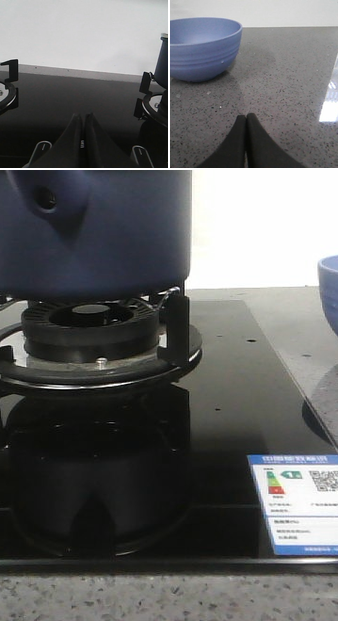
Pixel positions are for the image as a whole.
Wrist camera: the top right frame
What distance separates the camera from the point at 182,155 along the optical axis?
0.511ft

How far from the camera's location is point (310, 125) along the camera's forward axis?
0.19 metres

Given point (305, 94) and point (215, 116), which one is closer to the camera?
point (215, 116)

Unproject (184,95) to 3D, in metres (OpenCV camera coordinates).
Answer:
(-0.095, 0.016, 0.232)

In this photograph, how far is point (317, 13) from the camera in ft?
1.74

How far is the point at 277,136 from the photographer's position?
0.18 metres

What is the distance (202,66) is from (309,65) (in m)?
0.19

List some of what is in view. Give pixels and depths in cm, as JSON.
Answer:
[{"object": "bowl", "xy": [191, 47], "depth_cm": 19.1}]

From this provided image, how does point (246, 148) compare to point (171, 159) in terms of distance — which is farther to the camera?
point (171, 159)

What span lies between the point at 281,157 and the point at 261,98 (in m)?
0.16

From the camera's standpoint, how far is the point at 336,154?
0.16 metres

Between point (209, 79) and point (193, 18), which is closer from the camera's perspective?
point (209, 79)

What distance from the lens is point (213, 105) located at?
8.48 inches

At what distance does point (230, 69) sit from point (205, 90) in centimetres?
7.0

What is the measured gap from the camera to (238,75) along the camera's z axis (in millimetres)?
281

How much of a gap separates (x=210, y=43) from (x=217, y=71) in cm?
4.9

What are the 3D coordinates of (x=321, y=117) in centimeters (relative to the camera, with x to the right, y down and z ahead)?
(7.6, 3.8, 20.1)

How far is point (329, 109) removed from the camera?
0.21m
